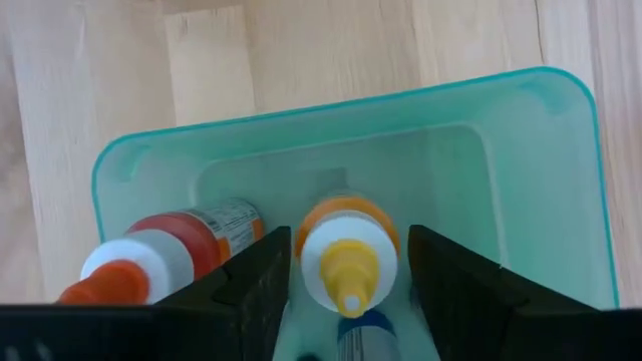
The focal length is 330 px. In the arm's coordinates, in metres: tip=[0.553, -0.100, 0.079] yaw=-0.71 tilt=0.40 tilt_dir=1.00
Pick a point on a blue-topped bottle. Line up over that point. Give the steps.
Blue-topped bottle: at (366, 329)
Spot straight below the gripper: (354, 240)
Gap right in the image ≈ 0.007 m
Gap up in the image ≈ -0.049 m
Image right, in the arm's axes = (cos(yaw), sin(yaw)) = (cos(-0.71), sin(-0.71)) = (0.758, -0.652)
Image up, in the arm's axes = (-sin(yaw), cos(yaw)) = (0.652, 0.758)
Move = gap right * image right + gap up * image up = 0.007 * (0.758, -0.652) + (-0.049) * (0.652, 0.758) = (-0.027, -0.042) m
New position = tip + move = (0.553, -0.100) + (-0.027, -0.042) = (0.526, -0.142) m
Length of the move = sqrt((-0.027)^2 + (-0.042)^2) = 0.050 m
Lined up before the move (within 0.02 m)? 0.050 >= 0.02, so no
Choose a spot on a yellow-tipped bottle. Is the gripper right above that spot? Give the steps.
Yellow-tipped bottle: at (349, 266)
Spot straight below the gripper: (354, 240)
Gap right in the image ≈ -0.002 m
Gap up in the image ≈ -0.002 m
Image right, in the arm's axes = (cos(yaw), sin(yaw)) = (cos(-0.71), sin(-0.71)) = (0.758, -0.652)
Image up, in the arm's axes = (-sin(yaw), cos(yaw)) = (0.652, 0.758)
Move = gap right * image right + gap up * image up = -0.002 * (0.758, -0.652) + (-0.002) * (0.652, 0.758) = (-0.003, 0.000) m
New position = tip + move = (0.553, -0.100) + (-0.003, 0.000) = (0.550, -0.100) m
Length of the move = sqrt((-0.003)^2 + 0.000^2) = 0.003 m
Lined up (within 0.02 m)? 0.003 < 0.02, so yes
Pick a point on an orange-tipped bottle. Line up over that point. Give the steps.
Orange-tipped bottle: at (150, 263)
Spot straight below the gripper: (354, 240)
Gap right in the image ≈ -0.054 m
Gap up in the image ≈ -0.003 m
Image right, in the arm's axes = (cos(yaw), sin(yaw)) = (cos(-0.71), sin(-0.71)) = (0.758, -0.652)
Image up, in the arm's axes = (-sin(yaw), cos(yaw)) = (0.652, 0.758)
Move = gap right * image right + gap up * image up = -0.054 * (0.758, -0.652) + (-0.003) * (0.652, 0.758) = (-0.043, 0.033) m
New position = tip + move = (0.553, -0.100) + (-0.043, 0.033) = (0.510, -0.067) m
Length of the move = sqrt((-0.043)^2 + 0.033^2) = 0.054 m
Lined up before the move (within 0.02 m)? 0.054 >= 0.02, so no
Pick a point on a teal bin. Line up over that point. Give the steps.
Teal bin: at (588, 159)
Spot straight below the gripper: (354, 240)
Gap right in the image ≈ 0.125 m
Gap up in the image ≈ 0.034 m
Image right, in the arm's axes = (cos(yaw), sin(yaw)) = (cos(-0.71), sin(-0.71)) = (0.758, -0.652)
Image up, in the arm's axes = (-sin(yaw), cos(yaw)) = (0.652, 0.758)
Move = gap right * image right + gap up * image up = 0.125 * (0.758, -0.652) + 0.034 * (0.652, 0.758) = (0.117, -0.056) m
New position = tip + move = (0.553, -0.100) + (0.117, -0.056) = (0.670, -0.156) m
Length of the move = sqrt(0.117^2 + (-0.056)^2) = 0.130 m
Lined up before the move (within 0.02 m)? 0.130 >= 0.02, so no
